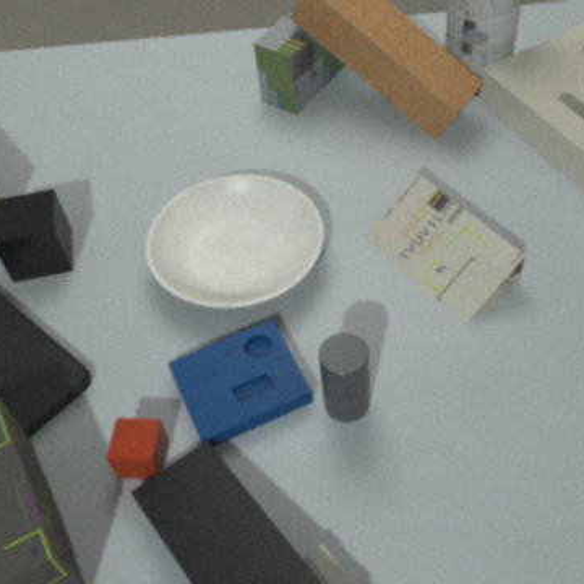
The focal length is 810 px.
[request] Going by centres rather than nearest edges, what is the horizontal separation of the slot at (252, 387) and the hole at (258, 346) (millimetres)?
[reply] 29
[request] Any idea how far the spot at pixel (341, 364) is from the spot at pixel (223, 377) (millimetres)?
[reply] 85
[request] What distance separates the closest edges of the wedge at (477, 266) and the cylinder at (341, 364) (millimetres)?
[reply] 79
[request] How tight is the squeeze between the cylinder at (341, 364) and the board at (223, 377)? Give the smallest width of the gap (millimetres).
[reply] 6
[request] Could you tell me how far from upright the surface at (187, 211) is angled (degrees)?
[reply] 47
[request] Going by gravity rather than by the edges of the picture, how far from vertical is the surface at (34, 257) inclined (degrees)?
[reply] 0
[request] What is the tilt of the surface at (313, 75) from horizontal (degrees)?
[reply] 90
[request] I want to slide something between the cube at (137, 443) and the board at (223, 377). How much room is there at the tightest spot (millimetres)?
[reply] 16
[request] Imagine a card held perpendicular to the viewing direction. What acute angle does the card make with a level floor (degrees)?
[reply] 38
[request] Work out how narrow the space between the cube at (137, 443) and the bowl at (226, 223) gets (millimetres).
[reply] 82
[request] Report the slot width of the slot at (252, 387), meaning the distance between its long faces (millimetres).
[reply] 11
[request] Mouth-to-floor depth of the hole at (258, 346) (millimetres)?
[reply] 6
